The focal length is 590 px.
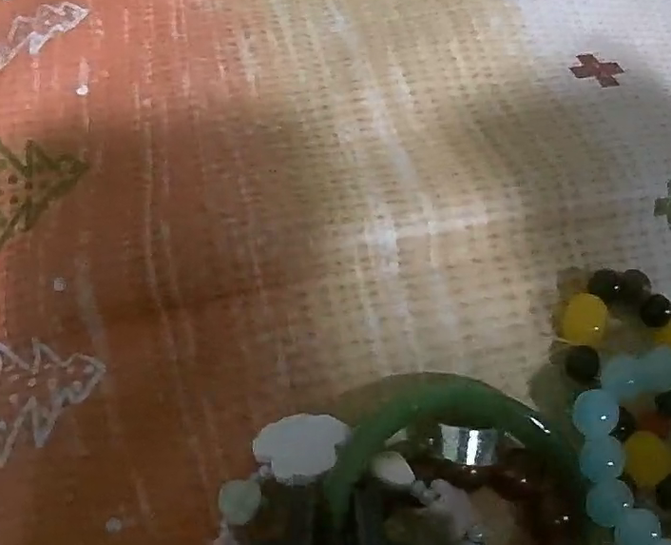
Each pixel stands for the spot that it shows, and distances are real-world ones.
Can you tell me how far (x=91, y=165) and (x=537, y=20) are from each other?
0.520ft

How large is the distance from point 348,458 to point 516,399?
0.154 feet

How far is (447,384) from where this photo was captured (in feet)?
0.428

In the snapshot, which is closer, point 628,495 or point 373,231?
point 628,495

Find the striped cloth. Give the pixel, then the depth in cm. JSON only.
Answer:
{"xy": [226, 116], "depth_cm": 16.8}

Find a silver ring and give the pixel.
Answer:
(464,443)

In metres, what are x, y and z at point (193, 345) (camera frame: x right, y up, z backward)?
(-0.035, -0.017, -0.140)

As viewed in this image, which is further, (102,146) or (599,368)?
(102,146)

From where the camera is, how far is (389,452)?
12.4 cm

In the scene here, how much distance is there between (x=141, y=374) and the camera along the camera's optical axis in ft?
0.446

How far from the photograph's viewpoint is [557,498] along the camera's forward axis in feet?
0.409

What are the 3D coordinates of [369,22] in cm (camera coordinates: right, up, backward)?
(1.1, 8.5, -18.6)

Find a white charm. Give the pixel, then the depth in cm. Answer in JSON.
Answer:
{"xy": [298, 443], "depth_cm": 12.8}

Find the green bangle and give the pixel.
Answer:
[447, 393]

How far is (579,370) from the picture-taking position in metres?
0.138

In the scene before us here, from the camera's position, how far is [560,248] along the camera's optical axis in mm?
154

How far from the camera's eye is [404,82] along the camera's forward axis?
0.574 ft

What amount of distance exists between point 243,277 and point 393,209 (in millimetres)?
44

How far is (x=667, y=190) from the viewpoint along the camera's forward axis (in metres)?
0.163

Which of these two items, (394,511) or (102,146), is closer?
(394,511)

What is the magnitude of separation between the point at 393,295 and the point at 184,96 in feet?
0.290
